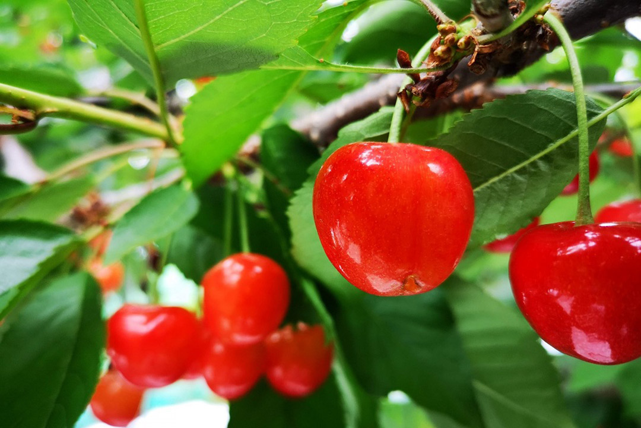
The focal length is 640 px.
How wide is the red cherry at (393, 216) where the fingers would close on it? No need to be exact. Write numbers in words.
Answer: two centimetres
